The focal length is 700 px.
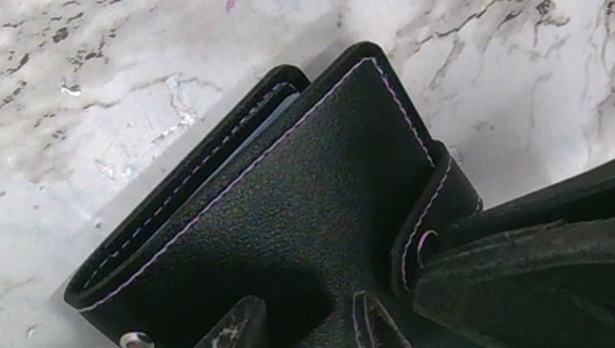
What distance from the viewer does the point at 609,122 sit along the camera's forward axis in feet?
0.735

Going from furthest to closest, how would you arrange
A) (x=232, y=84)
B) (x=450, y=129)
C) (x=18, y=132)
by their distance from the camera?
1. (x=450, y=129)
2. (x=232, y=84)
3. (x=18, y=132)

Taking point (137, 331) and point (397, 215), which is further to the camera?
point (397, 215)

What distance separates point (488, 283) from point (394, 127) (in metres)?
0.041

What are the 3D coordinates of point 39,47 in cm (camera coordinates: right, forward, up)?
(-5.0, 13.3, 2.3)

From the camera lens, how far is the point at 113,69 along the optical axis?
5.55 inches

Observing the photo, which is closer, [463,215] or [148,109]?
[148,109]

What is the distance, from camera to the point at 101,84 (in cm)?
14.0

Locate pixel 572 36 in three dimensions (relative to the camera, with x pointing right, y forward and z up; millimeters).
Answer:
(79, 207, 41)

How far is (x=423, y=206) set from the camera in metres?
0.163

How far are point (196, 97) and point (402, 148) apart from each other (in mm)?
47

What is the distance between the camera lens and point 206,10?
0.149 meters

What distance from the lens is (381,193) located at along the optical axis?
0.160 m

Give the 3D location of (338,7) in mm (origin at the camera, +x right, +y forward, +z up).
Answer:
(7, 165, 39)

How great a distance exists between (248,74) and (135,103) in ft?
0.085

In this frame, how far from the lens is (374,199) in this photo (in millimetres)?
159

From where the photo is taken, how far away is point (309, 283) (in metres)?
0.156

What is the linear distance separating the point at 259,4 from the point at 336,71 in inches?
0.89

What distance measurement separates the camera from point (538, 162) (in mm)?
210

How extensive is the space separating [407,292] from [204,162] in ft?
0.185

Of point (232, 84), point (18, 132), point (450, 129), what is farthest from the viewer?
point (450, 129)

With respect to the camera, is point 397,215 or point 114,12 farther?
point 397,215

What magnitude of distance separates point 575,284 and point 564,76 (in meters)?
0.098
